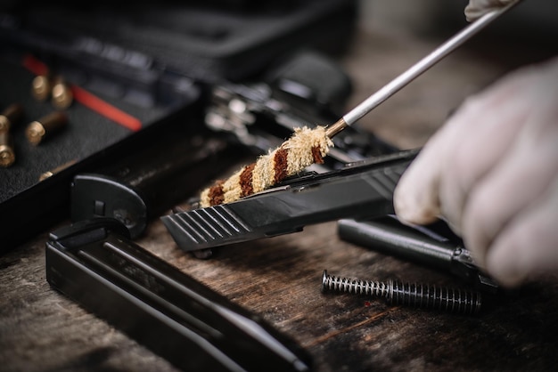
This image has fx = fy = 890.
- The ammunition round at pixel (x=45, y=126) and the coiled metal spring at pixel (x=407, y=293): which is further from the camera?
- The ammunition round
- What's the z-distance of the gun part on table at pixel (x=295, y=205) from the camera, in cm?
- 42.3 centimeters
- Using depth, how far is the gun part on table at pixel (x=295, y=205) from the coiled metal spring at pixel (x=407, y=293), in cm?
- 7.8 centimeters
- Measure the straight-line distance from the ammunition round at pixel (x=45, y=126) to the point at (x=422, y=167). Report lengths in cm.
- 26.0 centimeters
